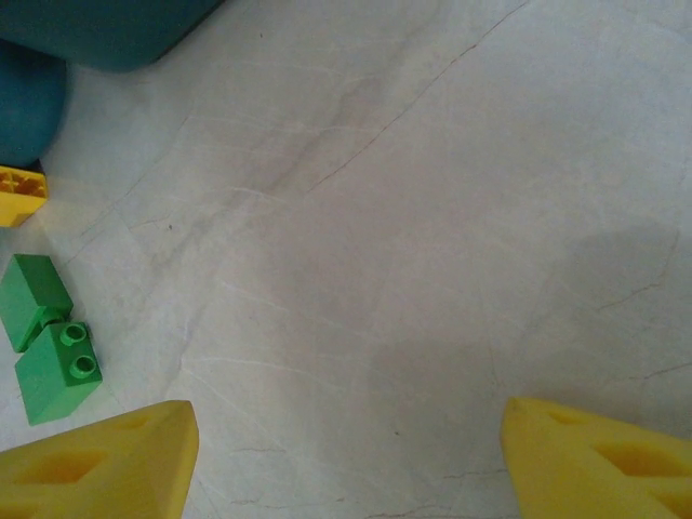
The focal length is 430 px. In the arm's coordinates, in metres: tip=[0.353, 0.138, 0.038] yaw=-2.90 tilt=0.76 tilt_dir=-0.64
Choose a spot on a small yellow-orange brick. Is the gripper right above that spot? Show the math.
Small yellow-orange brick: pixel (22, 195)
Spot straight below the gripper: (397, 398)
Error right in the picture ~ -0.197 m
Error up in the picture ~ 0.082 m
Picture right, in the arm's axes = (cos(yaw), sin(yaw)) = (cos(-2.90), sin(-2.90)) = (-0.971, -0.239)
Picture up, in the arm's axes = (-sin(yaw), cos(yaw)) = (0.239, -0.971)
Move = error right * picture right + error up * picture up = -0.197 * (-0.971, -0.239) + 0.082 * (0.239, -0.971) = (0.211, -0.033) m
New position = tip + move = (0.353, 0.138) + (0.211, -0.033) = (0.564, 0.105) m
Distance to move = sqrt(0.211**2 + (-0.033)**2) = 0.214 m
Lined up (within 0.02 m)? 0.214 >= 0.02, so no
